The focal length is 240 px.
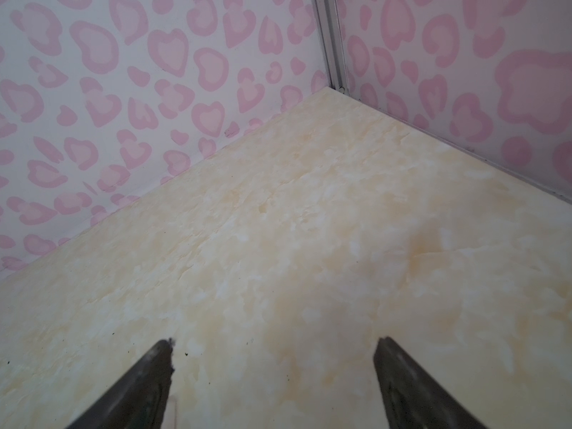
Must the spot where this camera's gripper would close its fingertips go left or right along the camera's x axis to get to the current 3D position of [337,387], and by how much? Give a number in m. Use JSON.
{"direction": "right", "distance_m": 0.047}

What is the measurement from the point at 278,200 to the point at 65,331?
365 millimetres

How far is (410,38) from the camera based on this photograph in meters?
0.364

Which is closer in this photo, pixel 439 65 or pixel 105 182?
pixel 439 65

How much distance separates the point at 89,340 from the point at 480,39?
59.5 cm

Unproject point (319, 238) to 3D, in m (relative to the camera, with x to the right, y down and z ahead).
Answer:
(0.038, 0.027, 0.287)

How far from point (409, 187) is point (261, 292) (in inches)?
8.09

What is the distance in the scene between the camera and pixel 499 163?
0.331m

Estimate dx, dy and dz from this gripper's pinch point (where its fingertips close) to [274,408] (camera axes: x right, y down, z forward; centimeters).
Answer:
(-0.3, 9.8, 10.1)

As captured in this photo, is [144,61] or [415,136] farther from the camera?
[144,61]

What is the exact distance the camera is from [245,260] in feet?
0.996

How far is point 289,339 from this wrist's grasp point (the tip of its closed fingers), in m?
0.145

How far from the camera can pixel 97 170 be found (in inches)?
19.70

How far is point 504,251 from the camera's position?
0.215 m

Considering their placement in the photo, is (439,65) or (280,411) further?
(439,65)

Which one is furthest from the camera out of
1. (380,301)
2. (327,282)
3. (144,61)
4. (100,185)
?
(100,185)

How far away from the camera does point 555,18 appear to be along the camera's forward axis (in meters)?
0.225

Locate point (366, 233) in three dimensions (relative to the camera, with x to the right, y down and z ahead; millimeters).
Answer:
(88, 20, 270)

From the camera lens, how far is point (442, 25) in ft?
1.032

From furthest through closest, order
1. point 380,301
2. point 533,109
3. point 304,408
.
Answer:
point 533,109 > point 380,301 > point 304,408

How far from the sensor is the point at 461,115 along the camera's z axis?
35.0 cm

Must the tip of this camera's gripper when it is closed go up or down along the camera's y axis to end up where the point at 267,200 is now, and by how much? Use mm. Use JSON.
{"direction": "up", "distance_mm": 71}

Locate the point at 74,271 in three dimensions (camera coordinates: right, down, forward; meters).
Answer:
(-0.400, 0.100, 0.429)

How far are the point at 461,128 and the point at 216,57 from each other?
0.443 metres

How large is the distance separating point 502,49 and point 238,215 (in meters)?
0.359

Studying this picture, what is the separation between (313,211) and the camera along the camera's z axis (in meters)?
0.318

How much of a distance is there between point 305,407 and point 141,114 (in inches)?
21.25
